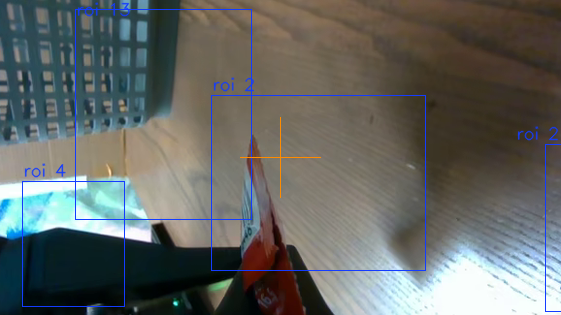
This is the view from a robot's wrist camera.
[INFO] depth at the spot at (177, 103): 48.6 cm.
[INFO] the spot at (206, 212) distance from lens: 42.9 cm.
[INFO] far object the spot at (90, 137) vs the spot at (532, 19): The spot at (90, 137).
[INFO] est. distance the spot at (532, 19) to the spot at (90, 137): 93.4 cm.
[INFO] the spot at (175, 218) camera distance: 55.1 cm.
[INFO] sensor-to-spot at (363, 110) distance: 20.2 cm.
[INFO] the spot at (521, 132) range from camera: 13.6 cm.
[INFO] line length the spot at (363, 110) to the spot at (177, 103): 36.0 cm.
